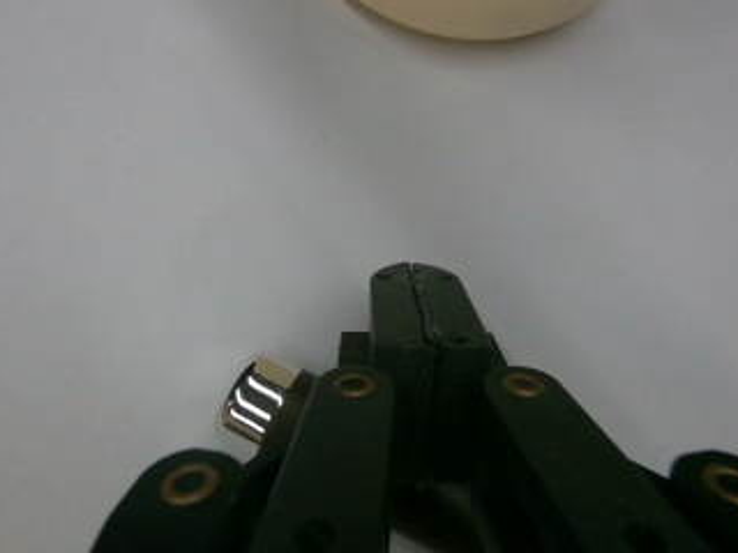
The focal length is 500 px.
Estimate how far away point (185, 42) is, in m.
0.139
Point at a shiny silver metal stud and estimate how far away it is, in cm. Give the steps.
Position in the image: (257, 402)
Edges: (236, 433), (276, 362)
Apparent size = sqrt((276 - 236)^2 + (433 - 362)^2) = 81 px
True size ≈ 1.4 cm
Distance from the camera = focal length * true size / apparent size = 500 * 1.4 / 81 = 8.6 cm
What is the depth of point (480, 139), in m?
0.136
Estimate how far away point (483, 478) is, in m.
0.072
